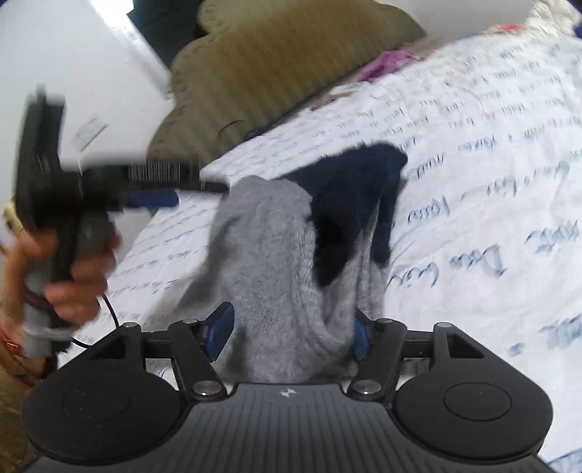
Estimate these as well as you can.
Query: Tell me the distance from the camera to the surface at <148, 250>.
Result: Around 24.4 inches.
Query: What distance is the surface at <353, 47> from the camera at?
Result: The depth is 46.9 inches.
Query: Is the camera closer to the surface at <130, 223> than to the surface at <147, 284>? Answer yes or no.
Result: No.
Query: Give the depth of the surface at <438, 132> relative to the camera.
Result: Close to 10.6 inches.
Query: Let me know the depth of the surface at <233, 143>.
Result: The surface at <233, 143> sits about 44.1 inches away.
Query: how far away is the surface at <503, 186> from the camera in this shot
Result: I'd say 6.3 inches.
